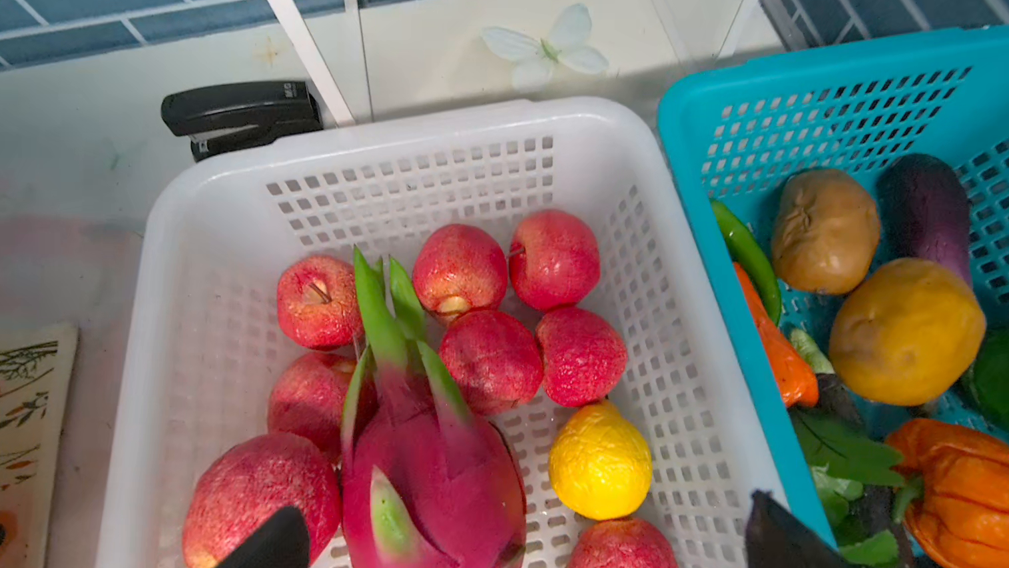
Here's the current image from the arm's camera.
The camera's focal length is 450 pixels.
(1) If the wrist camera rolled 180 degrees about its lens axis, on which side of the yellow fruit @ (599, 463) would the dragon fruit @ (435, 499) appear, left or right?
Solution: Right.
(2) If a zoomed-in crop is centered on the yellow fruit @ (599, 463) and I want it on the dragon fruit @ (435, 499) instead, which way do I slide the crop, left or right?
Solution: Left.
